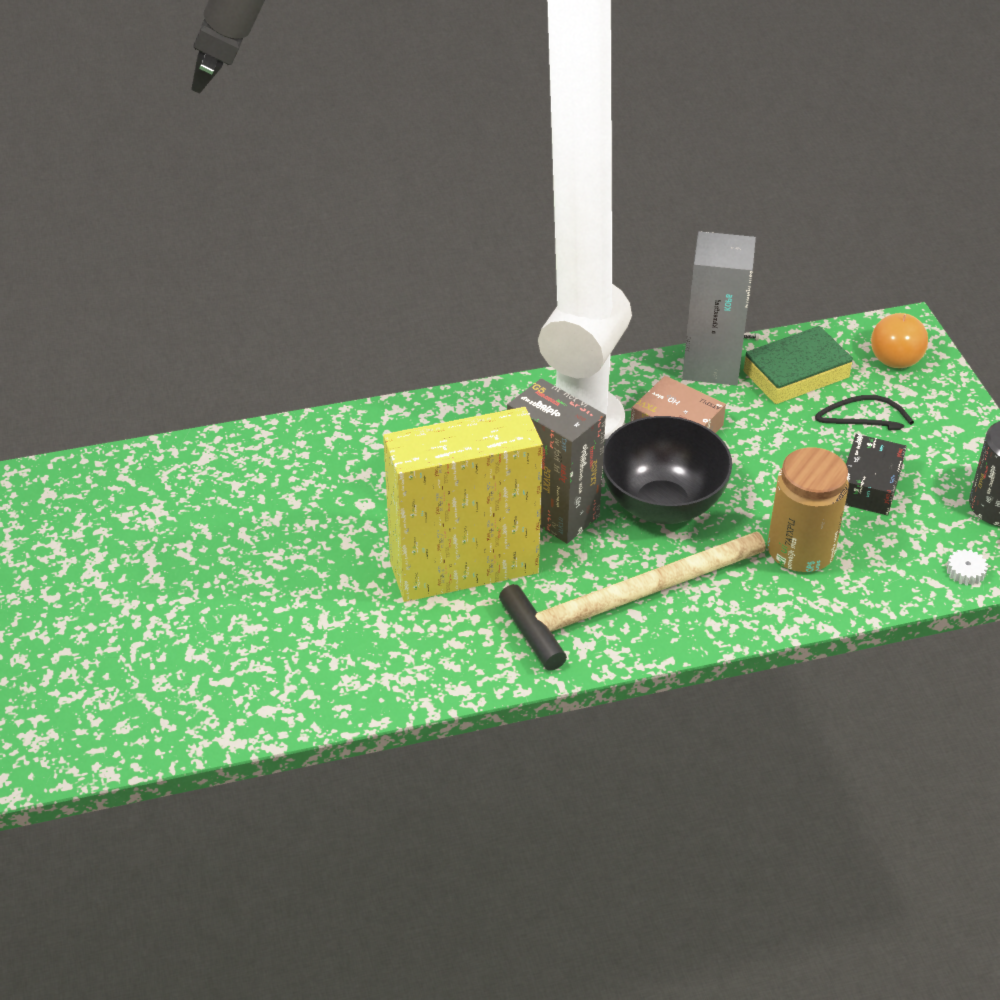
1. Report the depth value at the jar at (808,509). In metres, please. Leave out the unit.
1.96
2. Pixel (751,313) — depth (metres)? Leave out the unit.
3.64
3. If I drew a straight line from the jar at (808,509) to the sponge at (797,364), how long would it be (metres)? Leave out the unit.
0.34
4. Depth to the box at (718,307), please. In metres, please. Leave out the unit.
2.18
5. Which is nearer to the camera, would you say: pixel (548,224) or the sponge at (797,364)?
sponge at (797,364)
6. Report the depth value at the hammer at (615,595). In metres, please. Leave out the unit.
1.97
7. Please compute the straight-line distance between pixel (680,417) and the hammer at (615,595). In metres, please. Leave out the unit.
0.29
